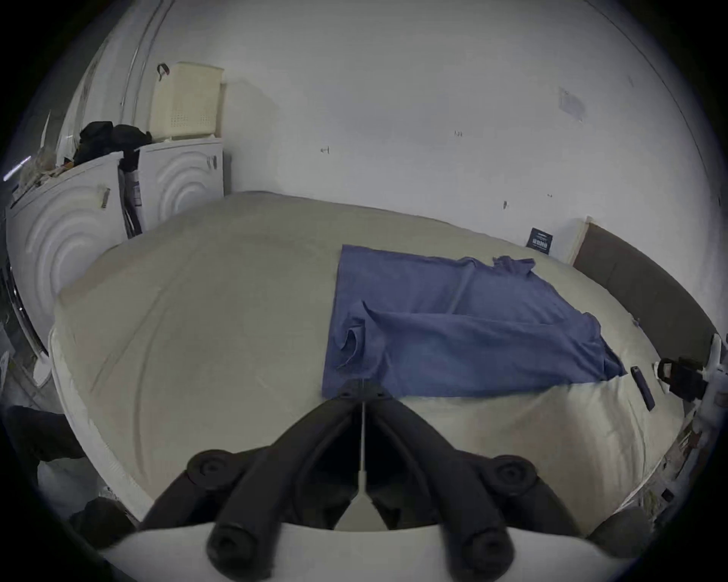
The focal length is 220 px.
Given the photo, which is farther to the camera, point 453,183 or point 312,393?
point 453,183

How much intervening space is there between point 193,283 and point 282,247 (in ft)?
0.690

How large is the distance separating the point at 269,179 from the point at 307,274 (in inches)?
40.23

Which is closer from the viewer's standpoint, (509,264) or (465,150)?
(509,264)

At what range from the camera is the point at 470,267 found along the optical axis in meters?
0.472

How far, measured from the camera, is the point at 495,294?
409 millimetres

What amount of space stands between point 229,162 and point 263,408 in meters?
1.456

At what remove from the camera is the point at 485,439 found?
0.168 meters

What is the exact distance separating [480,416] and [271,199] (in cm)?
106.6

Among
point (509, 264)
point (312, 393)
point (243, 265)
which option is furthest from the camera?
point (509, 264)

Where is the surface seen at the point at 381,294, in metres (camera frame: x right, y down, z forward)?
(0.028, 0.004, 0.354)

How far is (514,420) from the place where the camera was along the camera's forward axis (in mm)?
184

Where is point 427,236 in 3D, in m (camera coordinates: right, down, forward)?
(0.217, -0.193, 0.709)

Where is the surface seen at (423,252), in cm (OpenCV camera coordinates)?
(15.9, -10.8, 56.2)

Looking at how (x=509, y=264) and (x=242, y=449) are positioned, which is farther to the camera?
(x=509, y=264)

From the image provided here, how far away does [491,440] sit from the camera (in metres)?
0.167

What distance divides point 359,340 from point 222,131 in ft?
5.033

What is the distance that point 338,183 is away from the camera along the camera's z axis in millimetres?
1029

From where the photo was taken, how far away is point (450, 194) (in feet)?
3.152

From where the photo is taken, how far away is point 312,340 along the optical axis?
0.260 metres

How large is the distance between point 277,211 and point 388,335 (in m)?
0.663

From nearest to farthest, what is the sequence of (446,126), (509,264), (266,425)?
1. (266,425)
2. (509,264)
3. (446,126)

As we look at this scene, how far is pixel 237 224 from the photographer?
22.08 inches
